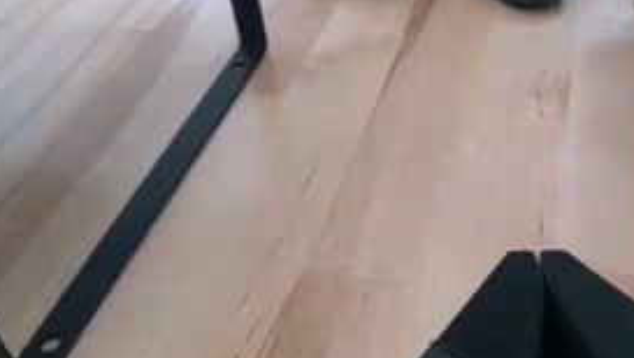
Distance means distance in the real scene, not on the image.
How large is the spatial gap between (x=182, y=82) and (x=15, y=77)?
8.6cm

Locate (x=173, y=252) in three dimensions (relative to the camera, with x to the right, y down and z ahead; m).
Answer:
(-0.054, 0.028, 0.312)

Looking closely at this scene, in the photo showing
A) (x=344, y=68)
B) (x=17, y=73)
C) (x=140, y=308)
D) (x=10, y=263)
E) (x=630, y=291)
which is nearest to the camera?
(x=630, y=291)

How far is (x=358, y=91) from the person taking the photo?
379 mm

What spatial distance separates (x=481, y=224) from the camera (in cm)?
30.1

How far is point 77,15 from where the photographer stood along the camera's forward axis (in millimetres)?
464

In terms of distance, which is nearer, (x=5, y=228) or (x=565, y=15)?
(x=5, y=228)

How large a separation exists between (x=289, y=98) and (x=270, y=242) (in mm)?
96

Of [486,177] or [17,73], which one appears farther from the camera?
[17,73]

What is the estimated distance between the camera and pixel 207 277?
300mm

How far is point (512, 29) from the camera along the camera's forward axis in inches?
16.03

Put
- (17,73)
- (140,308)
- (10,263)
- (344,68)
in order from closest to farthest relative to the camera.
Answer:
(140,308) < (10,263) < (344,68) < (17,73)

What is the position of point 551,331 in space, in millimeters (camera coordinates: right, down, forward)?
(27, 18, 85)

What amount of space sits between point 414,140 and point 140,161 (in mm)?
122

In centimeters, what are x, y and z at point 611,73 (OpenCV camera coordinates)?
(15.2, -5.5, 36.7)

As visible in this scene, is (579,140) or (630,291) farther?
(579,140)

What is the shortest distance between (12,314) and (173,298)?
0.056 metres

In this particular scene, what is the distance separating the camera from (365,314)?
276mm

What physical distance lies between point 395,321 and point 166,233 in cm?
10.4

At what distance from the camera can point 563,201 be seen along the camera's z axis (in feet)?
0.997

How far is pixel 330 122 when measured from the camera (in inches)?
14.31

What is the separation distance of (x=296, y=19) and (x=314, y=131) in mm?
105

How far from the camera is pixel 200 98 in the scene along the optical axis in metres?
0.386
